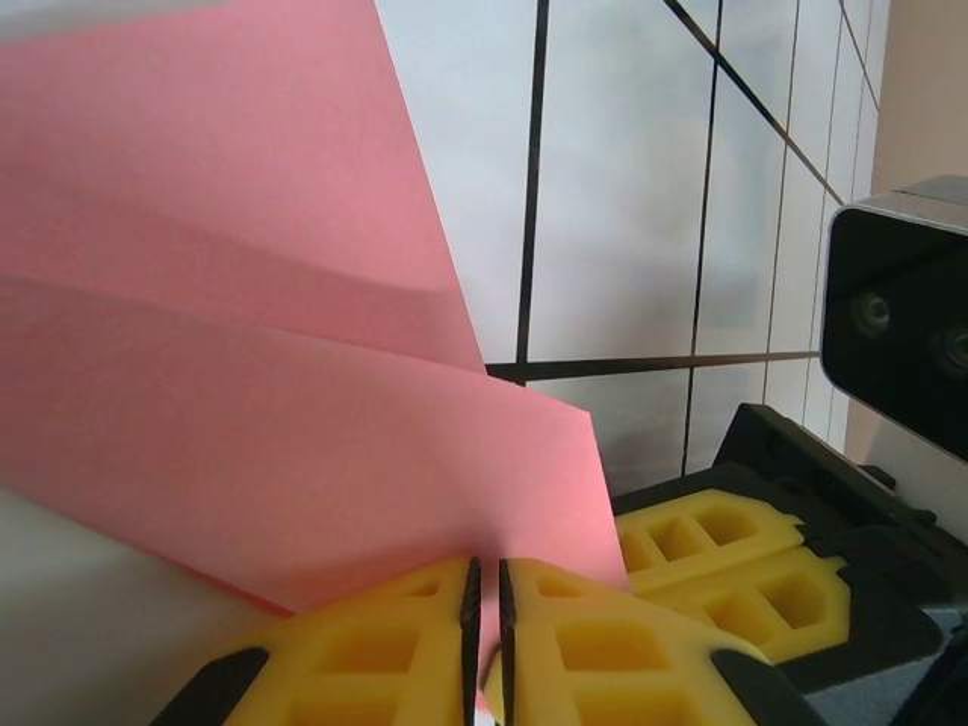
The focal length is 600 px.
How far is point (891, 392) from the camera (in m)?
0.115
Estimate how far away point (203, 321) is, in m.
0.069
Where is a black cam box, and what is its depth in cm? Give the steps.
Location: (900, 325)
Edges: (893, 192), (893, 421)
Apparent size = 421 - 192 = 229 px
Actual size ≈ 4.4 cm
Distance from the camera = focal length × actual size / apparent size = 600 × 4.4 / 229 = 11.5 cm
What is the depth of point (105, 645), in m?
0.066
